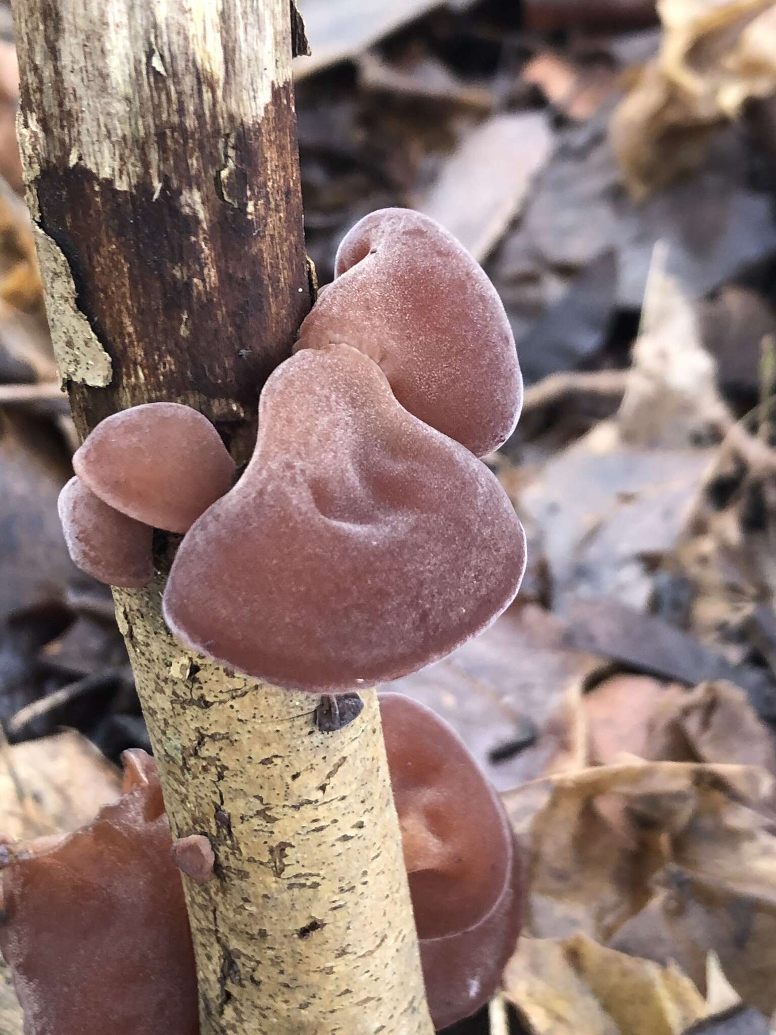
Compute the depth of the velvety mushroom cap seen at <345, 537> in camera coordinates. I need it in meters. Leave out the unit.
0.155
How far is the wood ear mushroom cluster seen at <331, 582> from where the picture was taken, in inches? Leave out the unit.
6.0
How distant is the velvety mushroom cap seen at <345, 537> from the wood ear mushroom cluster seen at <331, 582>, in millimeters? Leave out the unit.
6
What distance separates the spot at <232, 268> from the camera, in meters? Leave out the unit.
0.165
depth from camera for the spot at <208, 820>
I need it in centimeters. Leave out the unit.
19.1
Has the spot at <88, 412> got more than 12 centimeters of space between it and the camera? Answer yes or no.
yes
